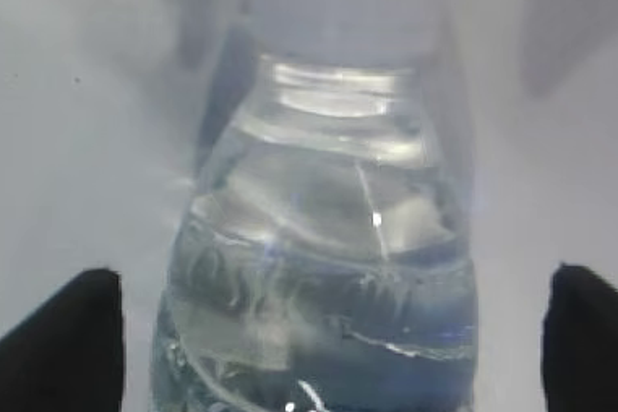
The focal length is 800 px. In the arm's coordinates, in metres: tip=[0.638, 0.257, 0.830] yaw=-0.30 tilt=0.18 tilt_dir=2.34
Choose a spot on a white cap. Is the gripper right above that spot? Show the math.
White cap: at (357, 2)
Going straight down, the gripper lands at: (368, 192)
Error right in the picture: about 0.000 m
Error up in the picture: about 0.046 m
Picture right, in the arm's axes = (cos(yaw), sin(yaw)) = (cos(-0.30), sin(-0.30)) = (0.955, -0.296)
Picture up, in the arm's axes = (-sin(yaw), cos(yaw)) = (0.296, 0.955)
Move = error right * picture right + error up * picture up = 0.000 * (0.955, -0.296) + 0.046 * (0.296, 0.955) = (0.014, 0.044) m
Goal = tip + move = (0.638, 0.257) + (0.014, 0.044) = (0.652, 0.301) m
Length of the move = sqrt(0.014^2 + 0.044^2) = 0.046 m
Lined up (within 0.02 m)? 0.046 >= 0.02, so no
